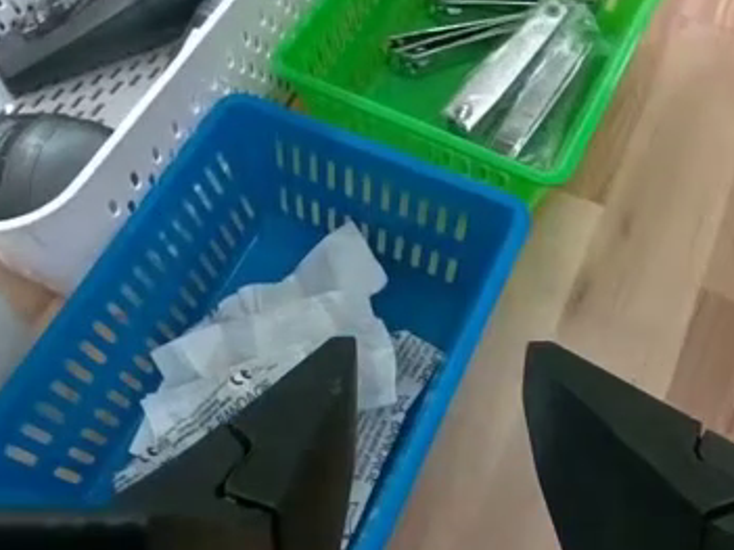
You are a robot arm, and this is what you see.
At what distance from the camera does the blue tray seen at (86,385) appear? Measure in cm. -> About 21.4 cm
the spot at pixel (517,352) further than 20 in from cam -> No
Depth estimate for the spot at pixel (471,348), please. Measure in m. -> About 0.191 m
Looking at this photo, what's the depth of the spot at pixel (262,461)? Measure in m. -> About 0.067 m
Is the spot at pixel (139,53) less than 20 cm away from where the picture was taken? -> No
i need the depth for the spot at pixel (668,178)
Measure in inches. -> About 10.9 in
